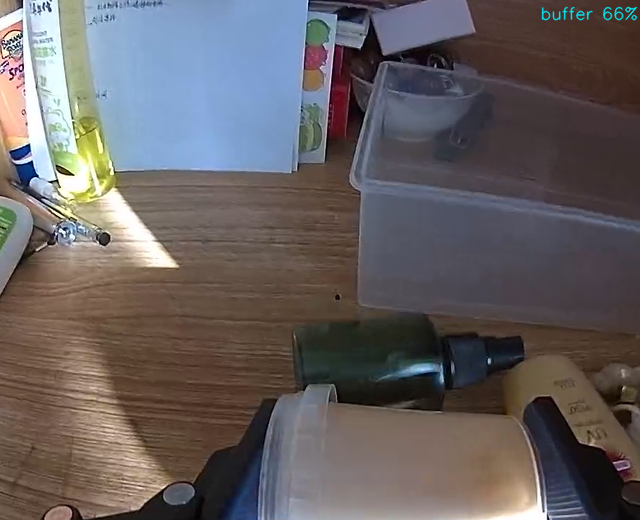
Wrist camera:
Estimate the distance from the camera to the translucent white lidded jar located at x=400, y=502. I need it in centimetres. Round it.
8
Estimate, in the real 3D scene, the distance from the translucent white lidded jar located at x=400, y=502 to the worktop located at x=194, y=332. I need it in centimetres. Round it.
15
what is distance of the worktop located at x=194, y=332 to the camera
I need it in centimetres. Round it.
21
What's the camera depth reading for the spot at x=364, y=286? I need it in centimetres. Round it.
21
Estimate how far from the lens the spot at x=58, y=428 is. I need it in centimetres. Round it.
16
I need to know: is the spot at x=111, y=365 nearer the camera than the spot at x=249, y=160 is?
Yes
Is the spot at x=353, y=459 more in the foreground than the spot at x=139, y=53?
Yes
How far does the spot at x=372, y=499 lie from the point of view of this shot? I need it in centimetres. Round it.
8
